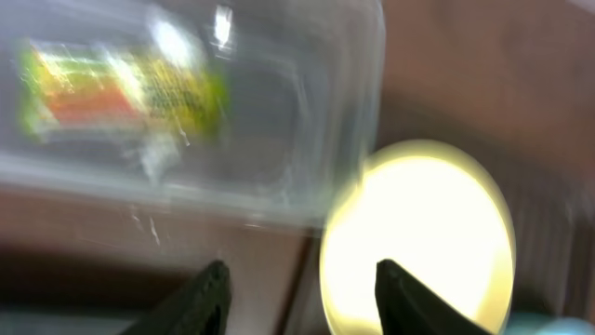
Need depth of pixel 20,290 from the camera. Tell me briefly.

Roughly 19.2 centimeters from the viewpoint.

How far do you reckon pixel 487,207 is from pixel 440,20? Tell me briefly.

roughly 18.8 centimeters

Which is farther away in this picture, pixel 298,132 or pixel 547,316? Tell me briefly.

Farther: pixel 547,316

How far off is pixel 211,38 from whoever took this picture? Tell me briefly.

Around 23.5 centimeters.

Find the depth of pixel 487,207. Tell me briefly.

Close to 28.5 centimeters.

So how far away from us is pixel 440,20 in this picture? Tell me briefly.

Estimated at 29.7 centimeters.

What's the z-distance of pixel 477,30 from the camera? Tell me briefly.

The depth is 30.8 centimeters.

